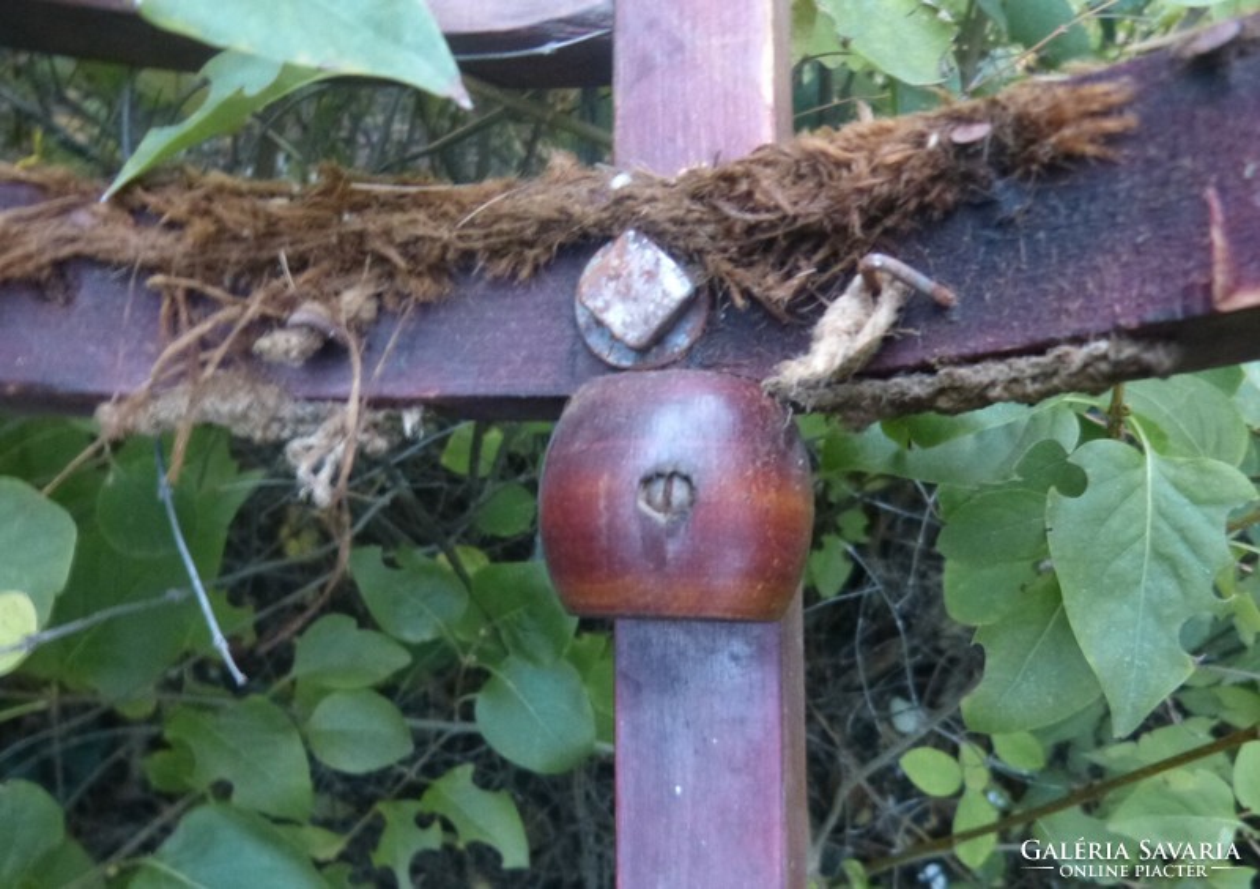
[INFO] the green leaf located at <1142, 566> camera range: 41.1 cm
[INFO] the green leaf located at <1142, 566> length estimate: 7.9 cm
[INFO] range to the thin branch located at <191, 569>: 40.9 cm
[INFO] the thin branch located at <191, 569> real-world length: 6.7 cm
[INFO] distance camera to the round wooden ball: 33.4 cm
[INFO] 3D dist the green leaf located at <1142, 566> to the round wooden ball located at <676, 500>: 15.4 cm
